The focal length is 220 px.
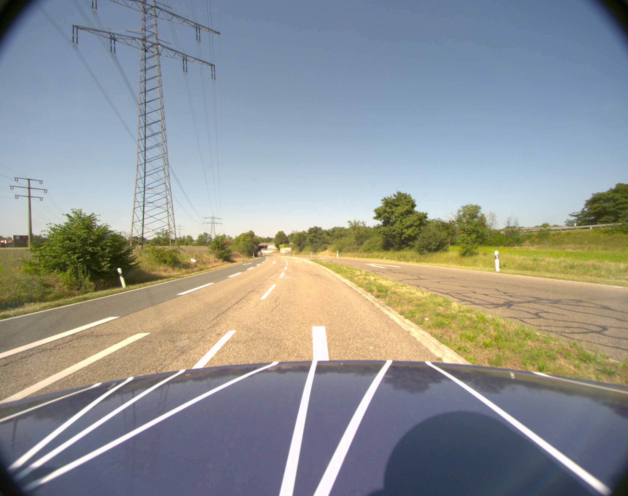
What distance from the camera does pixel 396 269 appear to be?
16785 millimetres

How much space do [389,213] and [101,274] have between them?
1107 inches

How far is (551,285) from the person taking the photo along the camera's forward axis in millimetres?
8680

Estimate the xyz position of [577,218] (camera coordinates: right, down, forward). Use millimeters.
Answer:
(80540, -9815, 67588)

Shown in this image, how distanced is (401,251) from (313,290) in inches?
908

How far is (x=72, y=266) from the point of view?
10915 millimetres

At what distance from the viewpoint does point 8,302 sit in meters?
7.97

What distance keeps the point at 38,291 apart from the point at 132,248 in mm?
4946

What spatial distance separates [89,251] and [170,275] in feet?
22.6

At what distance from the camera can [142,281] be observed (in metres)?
14.4

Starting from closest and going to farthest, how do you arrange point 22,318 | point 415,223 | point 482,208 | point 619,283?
point 22,318
point 619,283
point 482,208
point 415,223

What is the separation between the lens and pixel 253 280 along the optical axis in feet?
42.4

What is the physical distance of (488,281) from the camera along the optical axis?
33.3 ft

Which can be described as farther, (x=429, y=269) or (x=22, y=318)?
(x=429, y=269)

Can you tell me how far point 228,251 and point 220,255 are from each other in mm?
1871

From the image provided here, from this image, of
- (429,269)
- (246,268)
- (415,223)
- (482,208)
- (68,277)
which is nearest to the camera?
(68,277)

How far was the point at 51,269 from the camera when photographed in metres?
11.1

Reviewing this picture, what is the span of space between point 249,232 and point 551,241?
70.3 metres

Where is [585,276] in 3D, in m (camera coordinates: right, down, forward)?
(12.49, 1.22, 10.20)

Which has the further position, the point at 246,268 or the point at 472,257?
the point at 246,268

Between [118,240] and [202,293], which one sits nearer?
[202,293]

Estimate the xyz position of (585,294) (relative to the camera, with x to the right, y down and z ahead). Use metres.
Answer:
(8.65, 1.40, 7.06)

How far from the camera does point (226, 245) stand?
37235 mm
